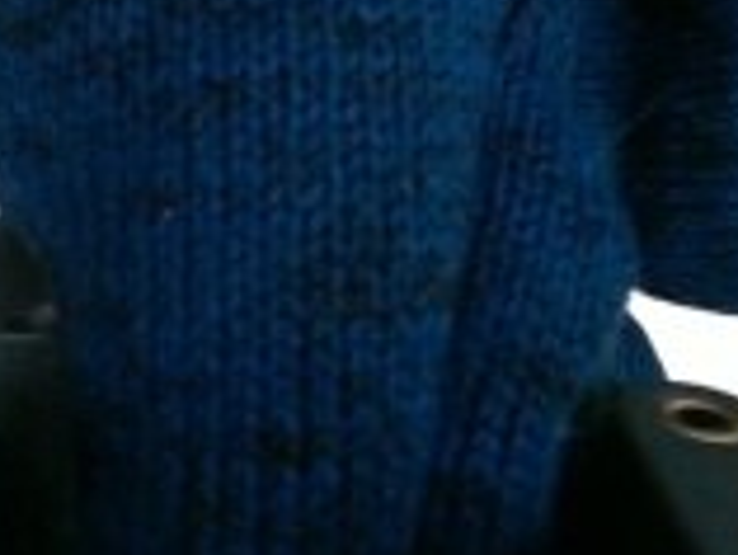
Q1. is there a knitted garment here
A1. yes

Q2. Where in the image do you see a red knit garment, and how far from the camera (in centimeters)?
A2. I can't see the red knit garment here.

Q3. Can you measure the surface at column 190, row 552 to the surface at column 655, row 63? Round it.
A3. Close to 6 cm.

